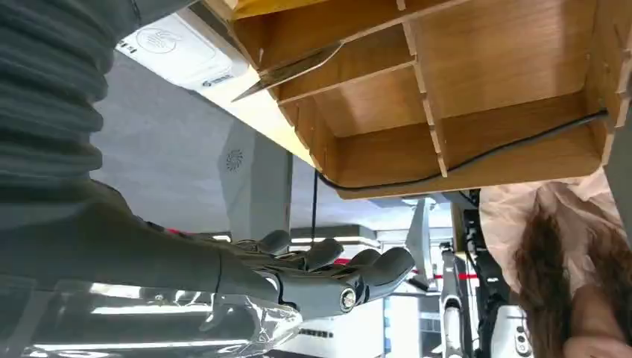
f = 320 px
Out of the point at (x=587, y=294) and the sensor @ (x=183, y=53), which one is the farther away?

point at (x=587, y=294)

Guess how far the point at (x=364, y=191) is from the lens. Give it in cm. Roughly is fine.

26

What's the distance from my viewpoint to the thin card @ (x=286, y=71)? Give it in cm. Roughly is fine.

19

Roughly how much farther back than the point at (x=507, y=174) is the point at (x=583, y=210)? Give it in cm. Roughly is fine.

51

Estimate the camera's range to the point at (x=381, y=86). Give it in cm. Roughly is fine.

25

